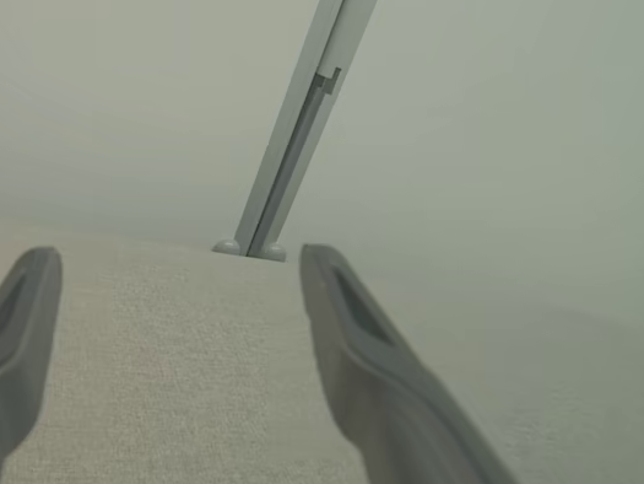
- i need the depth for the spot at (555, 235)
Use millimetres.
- 1088 mm.
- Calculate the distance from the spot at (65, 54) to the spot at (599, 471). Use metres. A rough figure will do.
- 0.61 m.
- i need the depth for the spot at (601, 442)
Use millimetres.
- 471 mm.
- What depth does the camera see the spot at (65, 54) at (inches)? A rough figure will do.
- 25 in.
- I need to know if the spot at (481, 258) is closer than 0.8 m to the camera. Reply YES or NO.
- NO.
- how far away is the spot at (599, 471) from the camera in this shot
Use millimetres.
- 438 mm.
